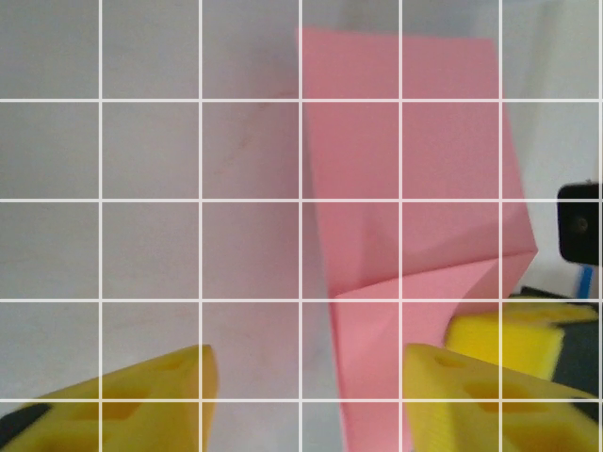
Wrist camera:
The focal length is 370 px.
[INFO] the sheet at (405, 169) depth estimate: 6 inches
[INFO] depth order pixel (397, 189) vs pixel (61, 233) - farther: Pixel (397, 189)
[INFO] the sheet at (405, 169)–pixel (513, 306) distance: 3 inches
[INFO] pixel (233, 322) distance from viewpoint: 7 inches
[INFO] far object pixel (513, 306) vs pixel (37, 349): Pixel (513, 306)
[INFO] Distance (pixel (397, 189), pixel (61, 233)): 5 inches
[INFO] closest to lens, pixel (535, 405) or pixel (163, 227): Pixel (535, 405)
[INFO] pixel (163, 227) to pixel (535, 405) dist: 5 inches
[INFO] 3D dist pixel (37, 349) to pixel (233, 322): 3 inches
